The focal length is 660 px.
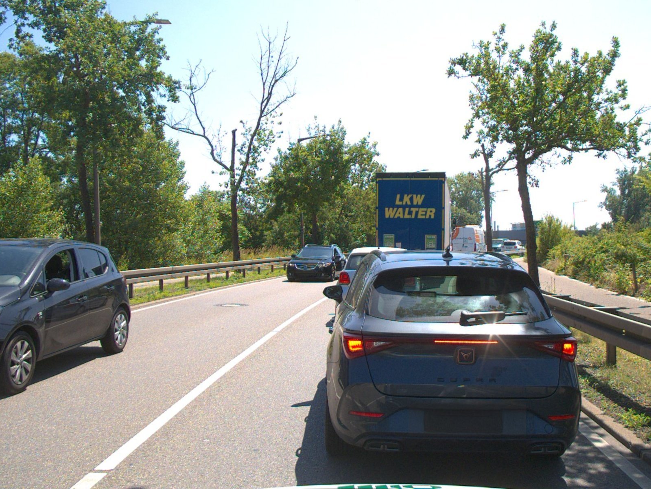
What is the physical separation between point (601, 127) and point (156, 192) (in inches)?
802

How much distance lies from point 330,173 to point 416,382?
3553 cm

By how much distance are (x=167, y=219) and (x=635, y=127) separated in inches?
879

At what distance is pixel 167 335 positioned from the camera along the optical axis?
10.9 meters

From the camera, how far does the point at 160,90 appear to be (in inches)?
724

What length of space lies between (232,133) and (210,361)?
69.0 ft

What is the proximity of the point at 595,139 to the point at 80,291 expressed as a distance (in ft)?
36.0

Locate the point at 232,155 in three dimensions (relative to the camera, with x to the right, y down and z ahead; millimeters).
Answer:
(-4023, -3644, 28563)

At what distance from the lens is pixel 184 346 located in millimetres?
9921

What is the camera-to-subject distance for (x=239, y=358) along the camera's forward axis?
882 centimetres

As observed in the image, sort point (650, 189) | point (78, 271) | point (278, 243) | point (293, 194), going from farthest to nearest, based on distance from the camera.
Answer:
point (278, 243)
point (293, 194)
point (650, 189)
point (78, 271)

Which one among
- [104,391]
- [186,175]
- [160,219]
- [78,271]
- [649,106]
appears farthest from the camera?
[186,175]

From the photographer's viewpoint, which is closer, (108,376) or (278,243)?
(108,376)

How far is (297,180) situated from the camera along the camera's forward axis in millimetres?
38273

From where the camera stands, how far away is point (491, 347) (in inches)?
153

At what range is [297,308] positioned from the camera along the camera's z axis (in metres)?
15.6

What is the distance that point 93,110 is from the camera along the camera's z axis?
1653 cm

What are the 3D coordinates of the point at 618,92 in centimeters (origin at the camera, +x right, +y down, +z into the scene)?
(724, -357, 1591)

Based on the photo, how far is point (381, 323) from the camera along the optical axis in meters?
4.00

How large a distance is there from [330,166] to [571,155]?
2385cm

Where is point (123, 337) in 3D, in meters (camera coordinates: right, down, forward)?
(-2.89, 1.27, 9.53)

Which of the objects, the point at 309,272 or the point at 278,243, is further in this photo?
the point at 278,243

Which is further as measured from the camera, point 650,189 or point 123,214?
point 123,214
